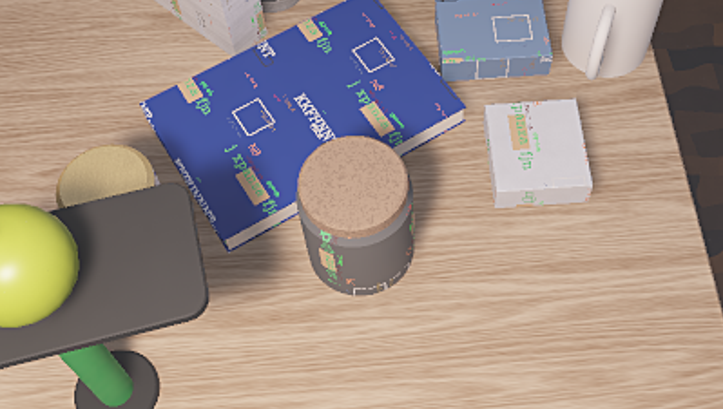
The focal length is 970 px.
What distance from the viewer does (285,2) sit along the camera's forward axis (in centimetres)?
86.6

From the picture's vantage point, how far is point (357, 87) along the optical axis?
0.802 m

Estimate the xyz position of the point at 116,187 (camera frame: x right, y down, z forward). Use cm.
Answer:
(-16.2, -1.2, 65.0)

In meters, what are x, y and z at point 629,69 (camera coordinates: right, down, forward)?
(0.229, -0.115, 0.815)

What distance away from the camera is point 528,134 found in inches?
30.02

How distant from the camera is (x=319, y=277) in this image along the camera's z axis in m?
0.734

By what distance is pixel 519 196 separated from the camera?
0.748m

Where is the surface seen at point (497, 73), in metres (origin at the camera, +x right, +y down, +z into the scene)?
(0.116, -0.112, 0.818)

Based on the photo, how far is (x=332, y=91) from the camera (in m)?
0.801

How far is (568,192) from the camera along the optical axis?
746 mm

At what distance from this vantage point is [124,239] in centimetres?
55.2

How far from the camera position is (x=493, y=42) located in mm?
808
